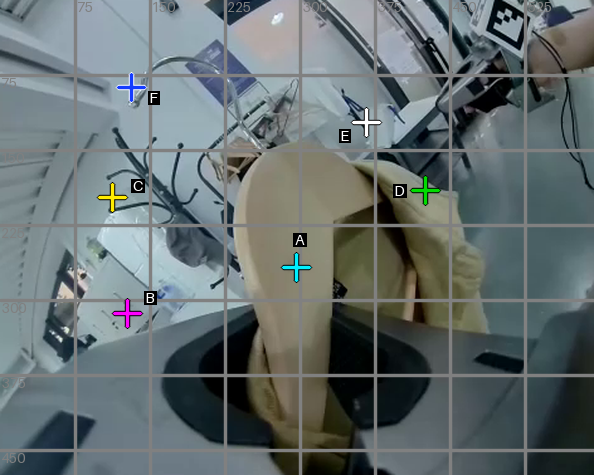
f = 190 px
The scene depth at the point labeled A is 0.091 m.
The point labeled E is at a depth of 1.081 m.
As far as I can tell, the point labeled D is 0.145 m from the camera.
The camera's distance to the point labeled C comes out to 1.089 m.
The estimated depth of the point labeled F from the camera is 0.841 m.
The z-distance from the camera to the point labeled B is 1.036 m.
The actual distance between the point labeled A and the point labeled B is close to 1.606 m.
